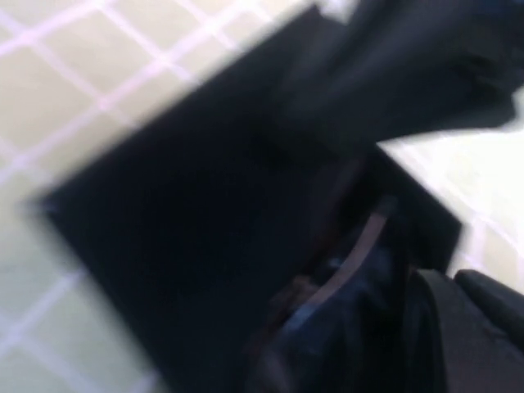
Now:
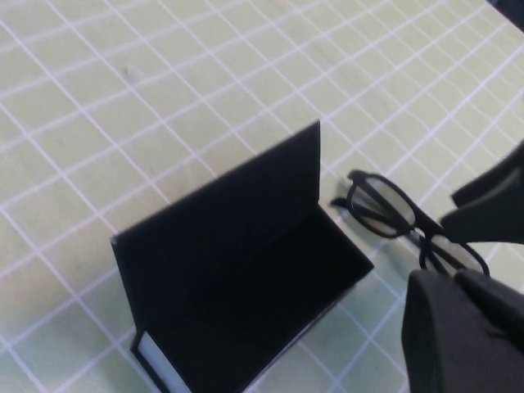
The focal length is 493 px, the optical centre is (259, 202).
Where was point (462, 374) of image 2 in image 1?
on the gripper
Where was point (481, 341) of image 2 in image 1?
on the gripper
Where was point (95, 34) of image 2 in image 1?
out of view
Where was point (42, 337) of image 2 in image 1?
out of view
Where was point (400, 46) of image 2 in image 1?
out of view
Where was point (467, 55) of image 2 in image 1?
out of view
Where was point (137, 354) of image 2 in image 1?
out of view
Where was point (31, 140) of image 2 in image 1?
out of view
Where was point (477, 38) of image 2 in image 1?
out of view
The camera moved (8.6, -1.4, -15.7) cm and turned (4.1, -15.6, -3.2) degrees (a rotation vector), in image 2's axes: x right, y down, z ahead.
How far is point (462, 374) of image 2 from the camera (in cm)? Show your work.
Match in image 1: it moves with the camera, so can't triangulate
Depth by eye ≈ 6.7 cm
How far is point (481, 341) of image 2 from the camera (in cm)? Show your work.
Match in image 1: it moves with the camera, so can't triangulate
Depth by eye ≈ 7.8 cm
